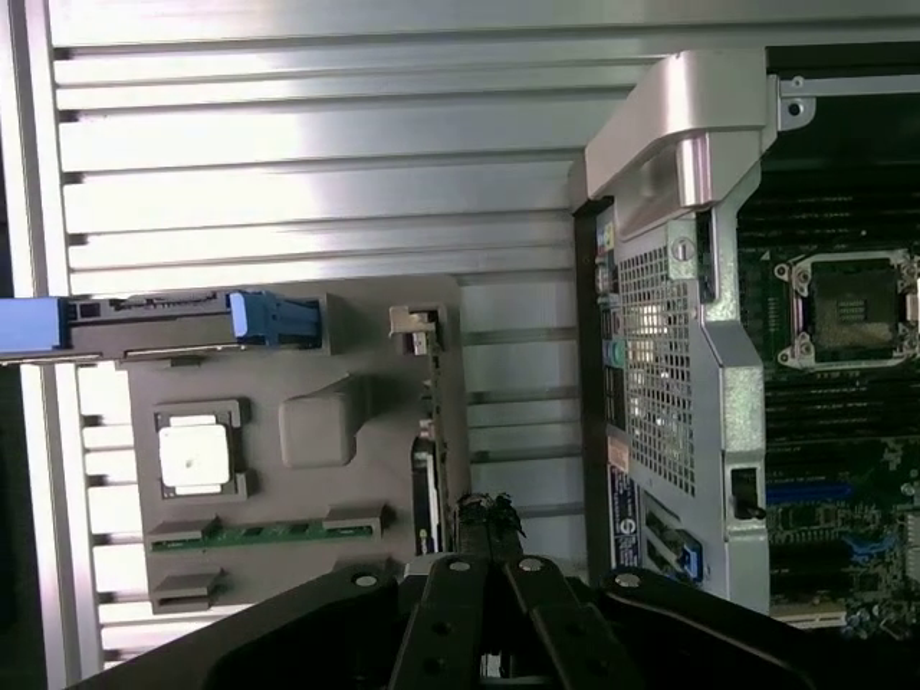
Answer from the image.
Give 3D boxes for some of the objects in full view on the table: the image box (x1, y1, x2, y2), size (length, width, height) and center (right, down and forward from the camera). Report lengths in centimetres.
1. silver computer case: [572, 50, 779, 611]; [21.0, 4.5, 16.9]; [10.3, -0.6, 29.5] cm

